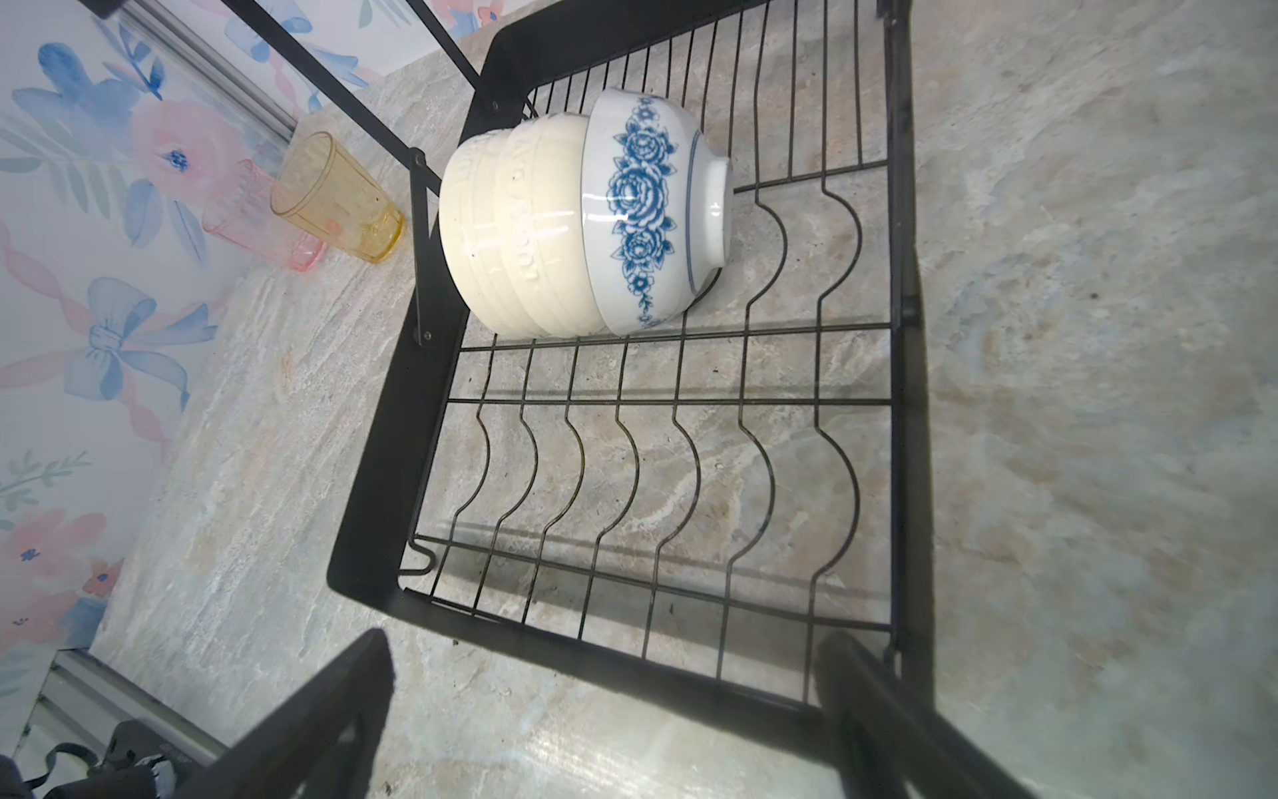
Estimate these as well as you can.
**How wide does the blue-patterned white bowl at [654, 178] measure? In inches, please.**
2.7

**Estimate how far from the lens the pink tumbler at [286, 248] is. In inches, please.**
19.6

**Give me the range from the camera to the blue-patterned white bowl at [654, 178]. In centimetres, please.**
19.2

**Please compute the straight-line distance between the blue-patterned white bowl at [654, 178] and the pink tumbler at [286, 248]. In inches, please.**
19.2

